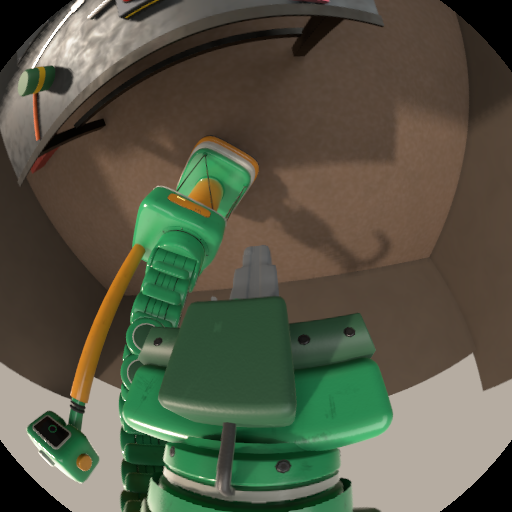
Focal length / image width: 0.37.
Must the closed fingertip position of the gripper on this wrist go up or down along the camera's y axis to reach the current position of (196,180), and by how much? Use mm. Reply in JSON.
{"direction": "up", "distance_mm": 440}

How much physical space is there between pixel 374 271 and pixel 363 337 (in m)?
2.301

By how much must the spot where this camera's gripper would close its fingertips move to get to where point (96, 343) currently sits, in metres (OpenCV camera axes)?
(-0.418, 0.224, 0.175)

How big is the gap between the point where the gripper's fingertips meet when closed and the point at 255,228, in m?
1.472

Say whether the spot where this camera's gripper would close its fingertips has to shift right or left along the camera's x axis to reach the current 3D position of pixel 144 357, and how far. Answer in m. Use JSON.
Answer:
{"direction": "left", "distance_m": 0.049}

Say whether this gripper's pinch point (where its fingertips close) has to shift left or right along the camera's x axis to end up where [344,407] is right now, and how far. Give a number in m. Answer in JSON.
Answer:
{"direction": "right", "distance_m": 0.023}

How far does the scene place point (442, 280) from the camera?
4.987 feet

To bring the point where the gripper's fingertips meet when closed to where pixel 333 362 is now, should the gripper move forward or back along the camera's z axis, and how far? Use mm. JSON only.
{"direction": "back", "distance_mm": 104}

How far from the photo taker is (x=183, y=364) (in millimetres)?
38

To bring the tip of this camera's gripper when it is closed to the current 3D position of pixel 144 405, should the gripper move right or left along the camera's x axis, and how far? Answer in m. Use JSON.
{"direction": "left", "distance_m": 0.041}

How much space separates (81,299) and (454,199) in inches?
192.72

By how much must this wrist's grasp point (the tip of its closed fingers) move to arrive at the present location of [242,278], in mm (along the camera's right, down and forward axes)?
(-11, 10, -42)

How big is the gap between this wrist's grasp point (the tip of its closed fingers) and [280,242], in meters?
1.578

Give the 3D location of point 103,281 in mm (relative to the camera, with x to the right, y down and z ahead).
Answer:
(-2368, 396, 2268)

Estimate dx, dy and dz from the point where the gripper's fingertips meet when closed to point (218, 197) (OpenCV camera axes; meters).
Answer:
(-0.193, -0.302, 0.766)

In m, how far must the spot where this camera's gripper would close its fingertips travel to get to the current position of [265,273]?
0.042

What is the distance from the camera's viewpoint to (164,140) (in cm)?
106.1

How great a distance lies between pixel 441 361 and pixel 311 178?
2084 mm

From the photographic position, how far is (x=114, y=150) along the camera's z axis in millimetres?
1048

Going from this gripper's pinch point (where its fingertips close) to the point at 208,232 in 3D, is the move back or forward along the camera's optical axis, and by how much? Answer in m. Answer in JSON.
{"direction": "forward", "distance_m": 0.413}
